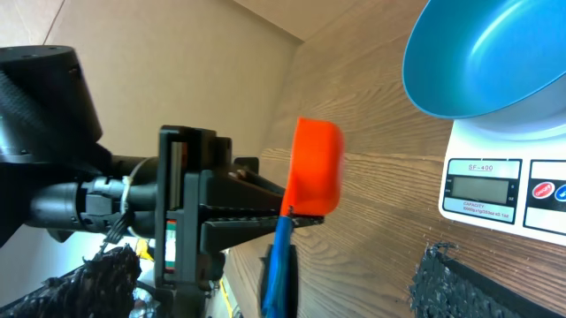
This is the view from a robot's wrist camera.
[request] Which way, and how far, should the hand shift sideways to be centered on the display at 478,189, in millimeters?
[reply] right: 186 millimeters
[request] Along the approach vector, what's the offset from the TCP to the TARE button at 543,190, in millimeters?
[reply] 123 millimeters
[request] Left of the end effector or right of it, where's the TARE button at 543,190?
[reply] right
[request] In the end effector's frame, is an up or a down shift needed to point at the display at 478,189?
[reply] down
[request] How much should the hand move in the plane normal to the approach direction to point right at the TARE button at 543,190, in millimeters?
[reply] right: 206 millimeters, down: 45 millimeters
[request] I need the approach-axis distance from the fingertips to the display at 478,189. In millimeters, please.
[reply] 162 millimeters
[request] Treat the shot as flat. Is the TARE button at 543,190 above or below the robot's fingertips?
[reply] above
